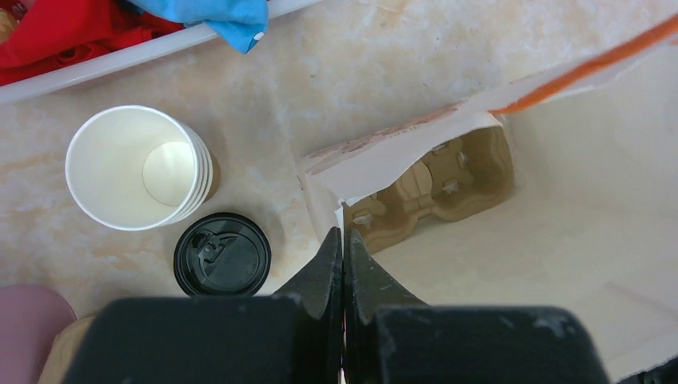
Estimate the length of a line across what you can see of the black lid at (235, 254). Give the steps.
Actual size ≈ 9.2 cm
Opposite edges: (174, 254), (270, 254)
Apparent size = 270 - 174 = 96 px
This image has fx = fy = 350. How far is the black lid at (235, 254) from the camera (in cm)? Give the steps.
Depth = focal length × actual size / apparent size = 350 × 9.2 / 96 = 33.5 cm
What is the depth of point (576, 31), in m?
0.419
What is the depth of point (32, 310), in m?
0.319
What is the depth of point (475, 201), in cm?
34.7
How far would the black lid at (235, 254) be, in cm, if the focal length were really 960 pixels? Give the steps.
Depth = focal length × actual size / apparent size = 960 × 9.2 / 96 = 92.0 cm
